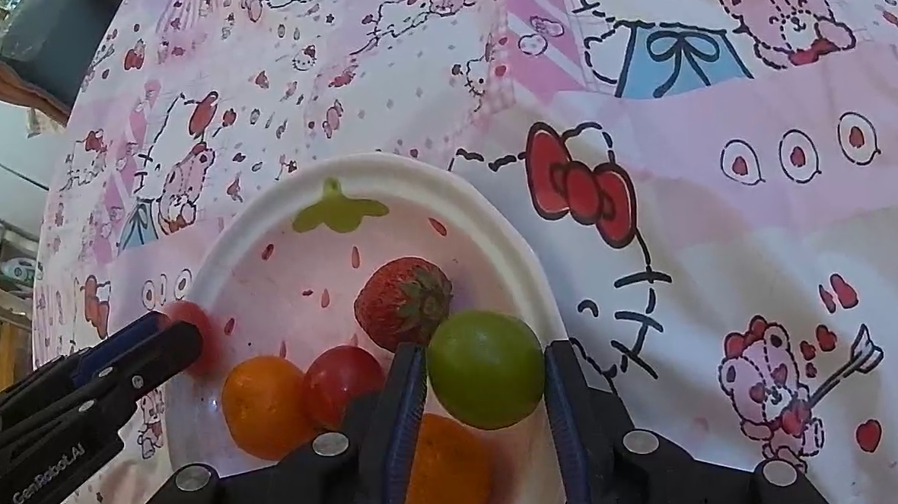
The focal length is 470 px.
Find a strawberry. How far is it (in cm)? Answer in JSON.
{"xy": [401, 302], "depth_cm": 15.5}
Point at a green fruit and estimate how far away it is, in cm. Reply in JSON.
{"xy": [485, 357], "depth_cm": 11.1}
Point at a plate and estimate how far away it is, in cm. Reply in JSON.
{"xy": [278, 282], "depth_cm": 20.8}
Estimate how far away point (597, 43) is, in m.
0.170
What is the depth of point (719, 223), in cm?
12.7
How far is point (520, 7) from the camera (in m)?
0.181
